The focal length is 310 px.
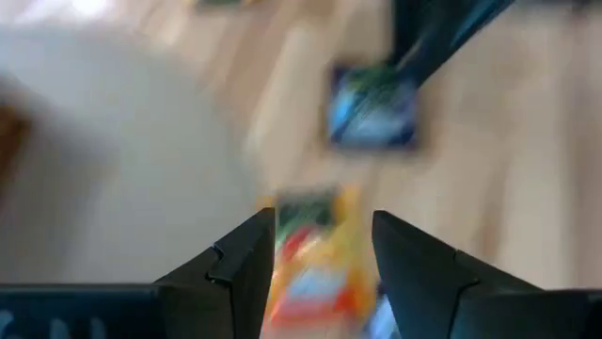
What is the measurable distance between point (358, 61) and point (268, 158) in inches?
4.30

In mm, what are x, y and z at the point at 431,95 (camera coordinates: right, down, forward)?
(98, -59, 233)

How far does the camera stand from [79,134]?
8.73 inches

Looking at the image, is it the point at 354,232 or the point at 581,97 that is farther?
the point at 581,97

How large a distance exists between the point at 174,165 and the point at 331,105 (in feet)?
0.398

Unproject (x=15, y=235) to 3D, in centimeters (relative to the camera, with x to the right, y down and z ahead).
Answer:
(-18.6, 4.1, 19.5)

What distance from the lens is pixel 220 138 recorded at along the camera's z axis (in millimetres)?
220

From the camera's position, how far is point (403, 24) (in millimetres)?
218

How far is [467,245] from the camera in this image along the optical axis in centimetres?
19.1

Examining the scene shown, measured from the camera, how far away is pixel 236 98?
9.16 inches

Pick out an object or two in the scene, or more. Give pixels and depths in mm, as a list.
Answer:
- yellow-orange sachet (316, 268): 184 mm

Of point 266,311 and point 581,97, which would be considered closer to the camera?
point 266,311

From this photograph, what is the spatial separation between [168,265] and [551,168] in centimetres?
26.5

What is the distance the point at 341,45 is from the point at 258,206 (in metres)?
0.149

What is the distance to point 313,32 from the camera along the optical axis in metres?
0.256

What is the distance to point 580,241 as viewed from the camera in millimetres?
191

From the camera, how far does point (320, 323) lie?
17.5cm

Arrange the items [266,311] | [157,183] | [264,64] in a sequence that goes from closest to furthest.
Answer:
[266,311]
[157,183]
[264,64]
